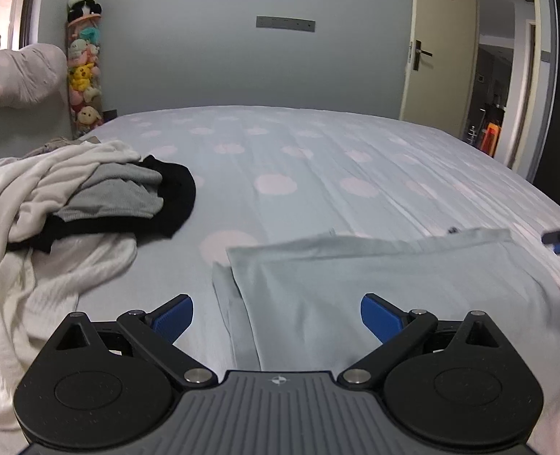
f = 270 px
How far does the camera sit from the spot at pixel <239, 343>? ~7.3 inches.
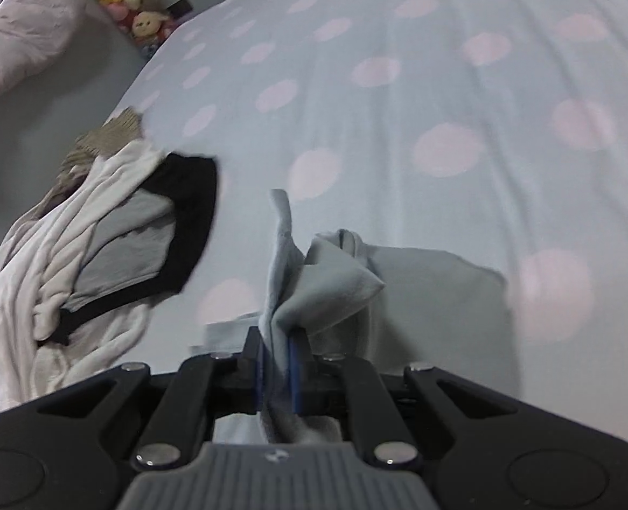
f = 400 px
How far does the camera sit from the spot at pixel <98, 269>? ~16.4 inches.
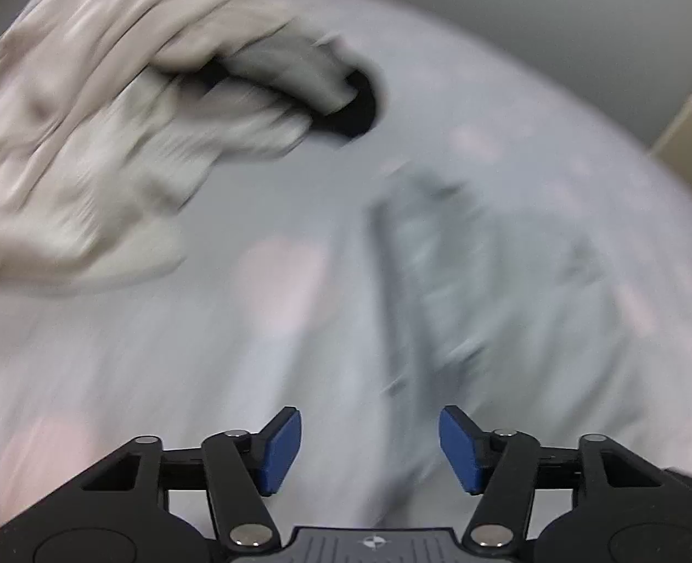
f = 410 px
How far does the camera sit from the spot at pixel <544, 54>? ~61.9 inches.
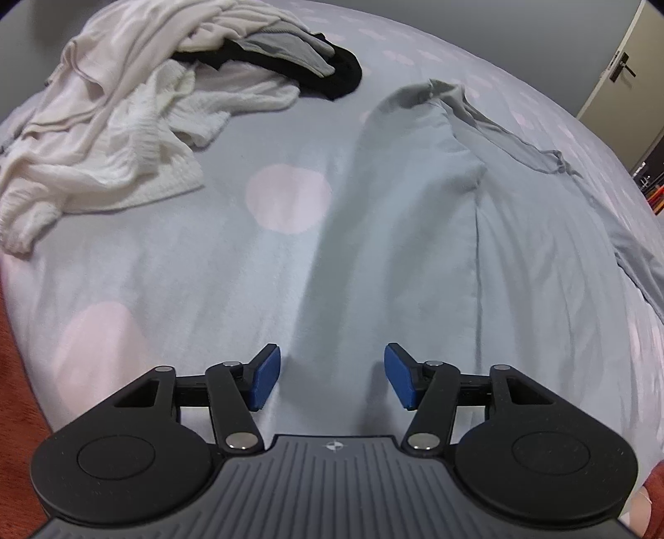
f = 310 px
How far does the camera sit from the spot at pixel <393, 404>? ~6.5 inches.
